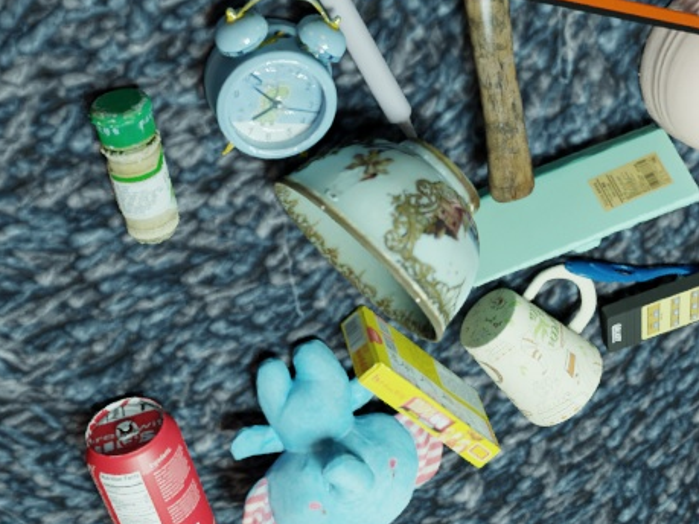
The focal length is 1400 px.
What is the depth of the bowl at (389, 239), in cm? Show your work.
Edges: (288, 174), (441, 337)
Real size ≈ 15.8 cm
Apparent size = sqrt((441 - 288)^2 + (337 - 174)^2) = 224 px
Distance = focal length * real size / apparent size = 1400 * 15.8 / 224 = 98.8 cm
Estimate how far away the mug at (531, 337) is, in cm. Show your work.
Edges: (547, 268), (547, 426)
Real size ≈ 12.8 cm
Apparent size = 426 - 268 = 158 px
Distance = focal length * real size / apparent size = 1400 * 12.8 / 158 = 113.4 cm
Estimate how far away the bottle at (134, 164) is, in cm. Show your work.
Edges: (114, 88), (163, 241)
Real size ≈ 11.1 cm
Apparent size = sqrt((163 - 114)^2 + (241 - 88)^2) = 161 px
Distance = focal length * real size / apparent size = 1400 * 11.1 / 161 = 96.5 cm
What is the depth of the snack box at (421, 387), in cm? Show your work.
Edges: (341, 328), (500, 450)
Real size ≈ 16.0 cm
Apparent size = sqrt((500 - 341)^2 + (450 - 328)^2) = 200 px
Distance = focal length * real size / apparent size = 1400 * 16.0 / 200 = 112.0 cm
